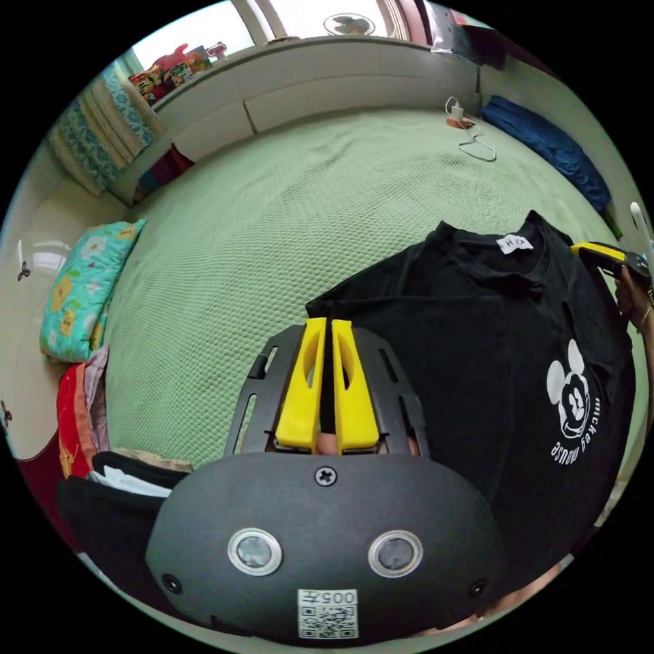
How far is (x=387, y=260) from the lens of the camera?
15.3 cm
